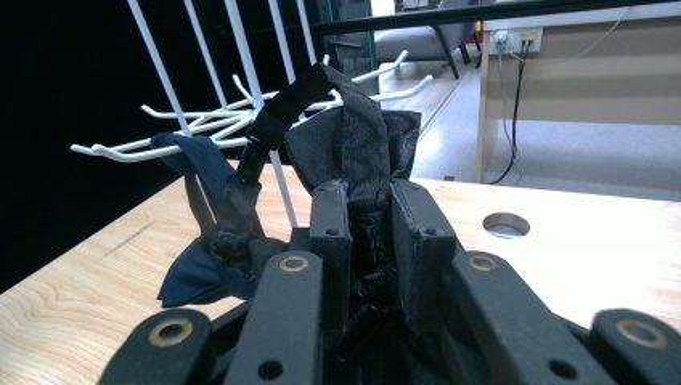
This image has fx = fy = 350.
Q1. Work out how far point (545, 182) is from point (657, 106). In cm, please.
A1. 47.3 cm

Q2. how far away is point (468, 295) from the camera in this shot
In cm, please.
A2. 6.3 cm

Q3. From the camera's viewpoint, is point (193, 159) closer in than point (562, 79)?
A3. yes

